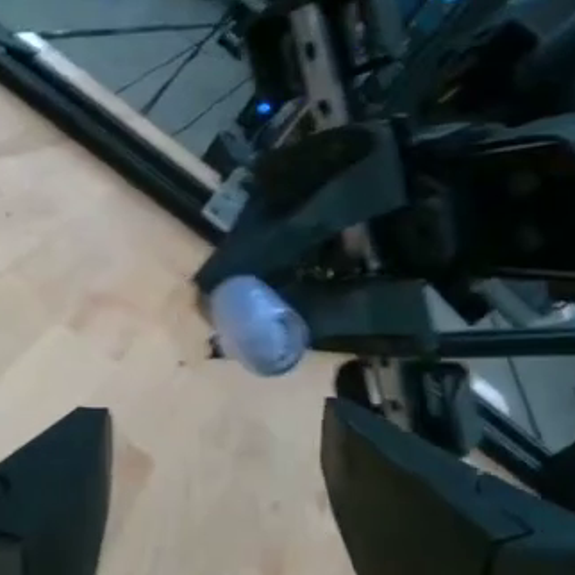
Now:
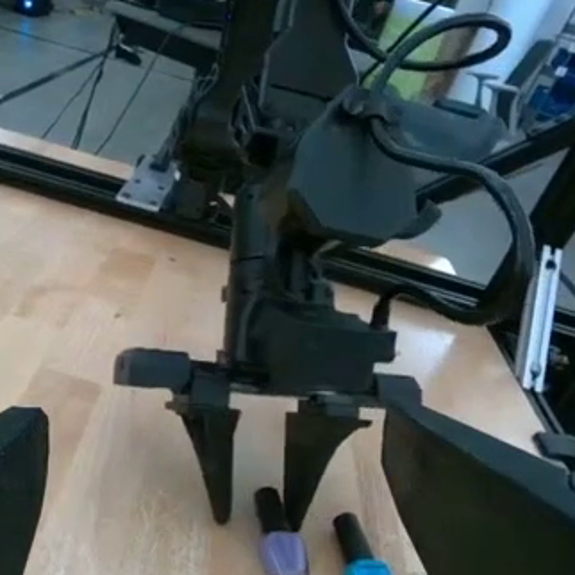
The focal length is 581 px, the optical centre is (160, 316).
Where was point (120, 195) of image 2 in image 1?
[208, 209]
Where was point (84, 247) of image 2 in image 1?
[156, 258]
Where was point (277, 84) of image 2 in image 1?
moved
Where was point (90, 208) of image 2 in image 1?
[170, 210]
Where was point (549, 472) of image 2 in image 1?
on the gripper
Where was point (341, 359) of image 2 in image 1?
moved
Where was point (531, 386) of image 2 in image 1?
out of view
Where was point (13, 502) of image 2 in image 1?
on the gripper
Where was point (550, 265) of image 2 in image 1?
out of view
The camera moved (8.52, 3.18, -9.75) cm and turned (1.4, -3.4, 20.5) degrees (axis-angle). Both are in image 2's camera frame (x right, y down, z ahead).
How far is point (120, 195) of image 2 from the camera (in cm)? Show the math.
Same point in image 1: (208, 209)
Lens distortion: small
Without the rotation = (208, 209) rotated by (-1.4, 3.4, -20.5) degrees = (204, 207)
Shift in x = 204 - 120 = 84 px
Pixels from centre = 204 - 160 = 44 px
Depth = (focal length * move right - pixels from centre * move ahead) / shift = (581 * 8.52 - 44 * (-9.75)) / 84 = (4950.12 - (-429)) / 84 = 5379.12 / 84 = 64.0 cm
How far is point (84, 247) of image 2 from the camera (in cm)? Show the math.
Same point in image 1: (156, 258)
Lens distortion: small
Without the rotation = (156, 258) rotated by (-1.4, 3.4, -20.5) degrees = (172, 271)
Shift in x = 172 - 84 = 88 px
Pixels from centre = 172 - 160 = 12 px
Depth = (focal length * move right - pixels from centre * move ahead) / shift = (581 * 8.52 - 12 * (-9.75)) / 88 = (4950.12 - (-117)) / 88 = 5067.12 / 88 = 57.6 cm
